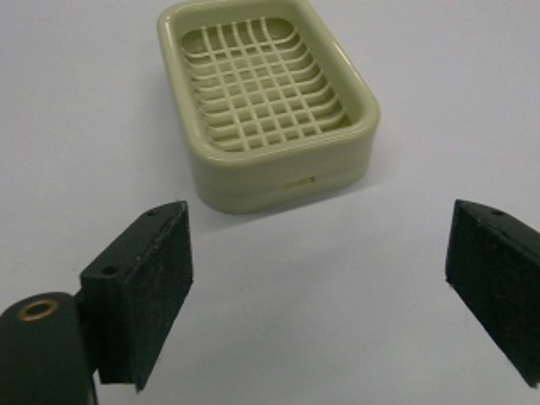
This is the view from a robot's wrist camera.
Give me the depth of the soap dish at (265, 97).
Answer:
Depth: 18.2 centimetres.
Judging from the image, how far is the soap dish at (265, 97) from the surface at (56, 95)?
Answer:
Estimated: 12.0 centimetres.
The surface at (272, 333) further away than the surface at (56, 95)? Answer yes or no.
Answer:
no
Which is at a greater distance from the camera, the surface at (129, 132) or the surface at (211, 243)?
Answer:
The surface at (129, 132) is the more distant one.
Along the viewing direction, how far away is the surface at (260, 161)?
Answer:
Approximately 14.1 centimetres.
